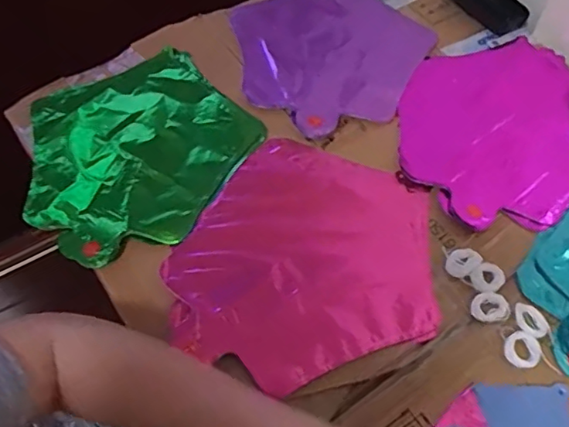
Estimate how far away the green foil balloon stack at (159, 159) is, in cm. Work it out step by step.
Edges: (189, 54), (29, 225)
Actual size ~ 24.0 cm
Size in pixels = sqrt((189 - 29)**2 + (225 - 54)**2) = 234 px
Focal length ~ 580 px
Distance = focal length * actual size / size in pixels = 580 * 24.0 / 234 = 59.5 cm
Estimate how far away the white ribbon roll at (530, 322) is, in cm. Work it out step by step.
Edges: (515, 304), (546, 334)
Actual size ~ 3.7 cm
Size in pixels = sqrt((546 - 515)**2 + (334 - 304)**2) = 43 px
Distance = focal length * actual size / size in pixels = 580 * 3.7 / 43 = 49.9 cm
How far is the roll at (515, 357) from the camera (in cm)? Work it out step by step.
Edges: (503, 350), (541, 350)
Actual size ~ 3.1 cm
Size in pixels = 541 - 503 = 38 px
Distance = focal length * actual size / size in pixels = 580 * 3.1 / 38 = 47.3 cm
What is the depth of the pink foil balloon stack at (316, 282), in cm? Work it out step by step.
Edges: (160, 271), (430, 271)
Actual size ~ 24.5 cm
Size in pixels = 430 - 160 = 270 px
Distance = focal length * actual size / size in pixels = 580 * 24.5 / 270 = 52.6 cm
